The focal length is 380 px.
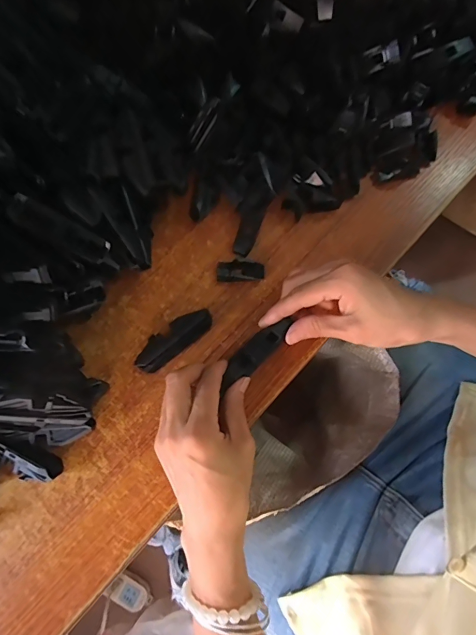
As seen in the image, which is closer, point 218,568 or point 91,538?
point 218,568

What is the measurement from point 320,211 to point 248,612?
1.052ft

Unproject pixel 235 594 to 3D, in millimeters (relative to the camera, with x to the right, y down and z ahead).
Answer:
(-2, 187, 260)

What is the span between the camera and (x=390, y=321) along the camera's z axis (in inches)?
10.80

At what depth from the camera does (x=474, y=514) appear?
0.303 metres

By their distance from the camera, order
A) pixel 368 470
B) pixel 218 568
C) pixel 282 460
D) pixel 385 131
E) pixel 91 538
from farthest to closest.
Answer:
pixel 282 460, pixel 368 470, pixel 385 131, pixel 91 538, pixel 218 568

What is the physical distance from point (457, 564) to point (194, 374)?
228 mm

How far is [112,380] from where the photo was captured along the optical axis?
328 mm

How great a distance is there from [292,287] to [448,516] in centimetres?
22.1

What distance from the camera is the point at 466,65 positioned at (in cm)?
35.7

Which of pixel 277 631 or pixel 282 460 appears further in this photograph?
pixel 282 460

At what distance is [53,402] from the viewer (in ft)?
0.918

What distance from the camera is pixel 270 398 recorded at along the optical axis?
324 mm

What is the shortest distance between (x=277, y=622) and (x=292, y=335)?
29.4 centimetres

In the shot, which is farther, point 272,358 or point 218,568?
point 272,358

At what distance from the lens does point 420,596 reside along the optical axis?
293 mm

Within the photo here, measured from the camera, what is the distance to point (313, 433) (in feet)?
1.605

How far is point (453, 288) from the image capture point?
3.246 feet

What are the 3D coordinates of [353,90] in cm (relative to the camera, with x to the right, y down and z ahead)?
(10.6, -20.9, 35.5)

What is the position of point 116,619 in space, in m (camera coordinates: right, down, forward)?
(-0.233, 0.577, 0.736)

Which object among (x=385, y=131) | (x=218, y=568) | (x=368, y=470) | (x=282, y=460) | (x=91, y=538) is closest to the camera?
(x=218, y=568)

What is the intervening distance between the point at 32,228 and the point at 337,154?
0.276 meters

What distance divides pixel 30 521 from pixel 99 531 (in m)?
0.055
